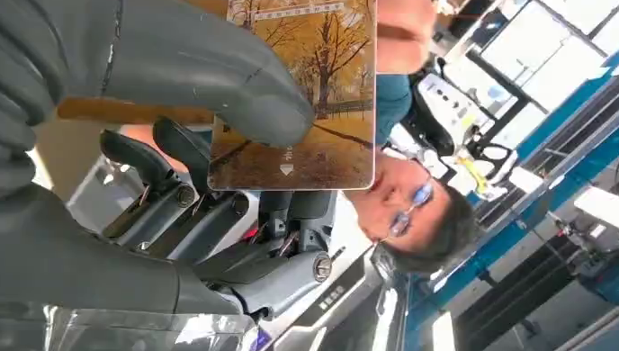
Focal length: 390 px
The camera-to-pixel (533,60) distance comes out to 4.3 m.
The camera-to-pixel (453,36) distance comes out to 2.5 m.
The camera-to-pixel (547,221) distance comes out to 1.8 m.
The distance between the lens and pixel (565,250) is 1.8 m.
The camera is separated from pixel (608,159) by 3.3 m.
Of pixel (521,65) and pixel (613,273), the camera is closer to pixel (613,273).
